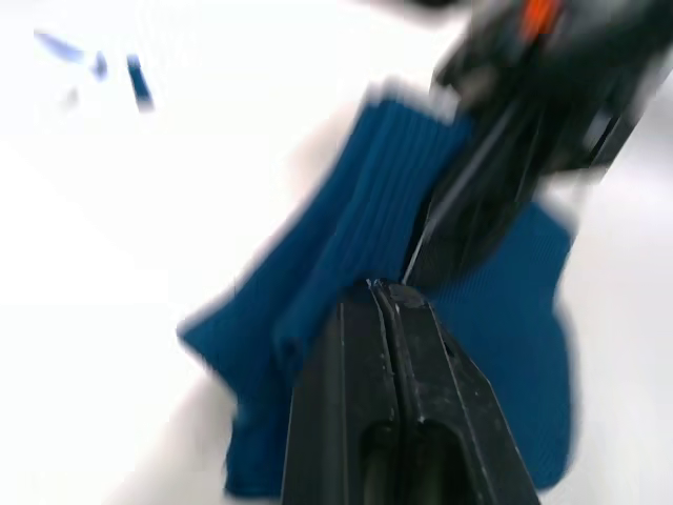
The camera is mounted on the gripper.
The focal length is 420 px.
> Depth to the spot at pixel 110,158, please. Give it in inches. Number only.
8.2
> Tell me how far into the scene the spot at pixel 135,384 sits, measured from the camera. Give it in inches. Number only.
5.2
> What depth does the camera see the spot at pixel 156,314 at, in inches? Number only.
5.9
> what depth is the spot at pixel 155,430 at
Give it in inches. Number only.
4.9
> How far into the scene is the spot at pixel 159,375, counting from the camera, in inches? Number only.
5.3
